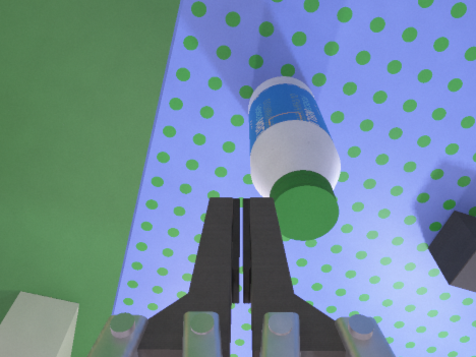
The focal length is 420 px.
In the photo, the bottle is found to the right of the gripper.
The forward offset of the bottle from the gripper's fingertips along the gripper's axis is 0.07 meters.
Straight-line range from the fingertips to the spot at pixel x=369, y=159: 0.21 meters.
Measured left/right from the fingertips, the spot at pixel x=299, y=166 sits 0.03 meters right.
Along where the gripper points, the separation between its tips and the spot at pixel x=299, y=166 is 0.07 meters.
